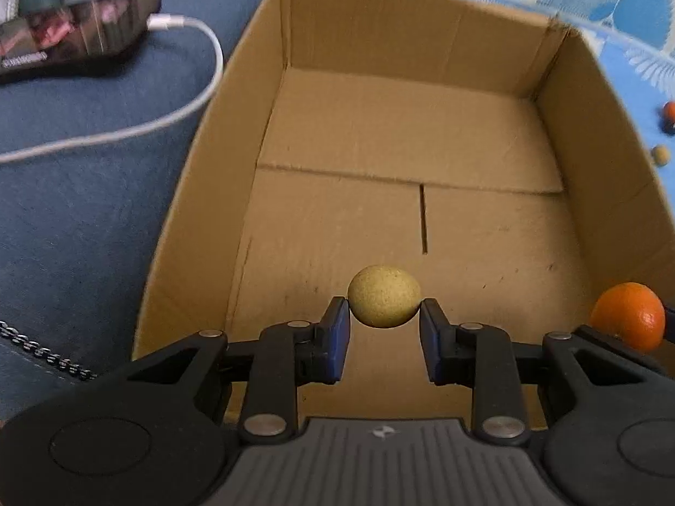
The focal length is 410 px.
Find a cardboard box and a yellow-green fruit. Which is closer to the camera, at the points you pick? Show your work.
Cardboard box: pixel (459, 141), depth ≈ 36.3 cm
Yellow-green fruit: pixel (384, 294), depth ≈ 14.3 cm
Compare the depths: 14.3 < 36.3
Answer: yellow-green fruit
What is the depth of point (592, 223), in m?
0.297
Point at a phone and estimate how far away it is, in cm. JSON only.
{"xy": [87, 36], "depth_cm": 17.4}
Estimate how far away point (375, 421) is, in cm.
6.2
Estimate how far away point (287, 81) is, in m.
0.372
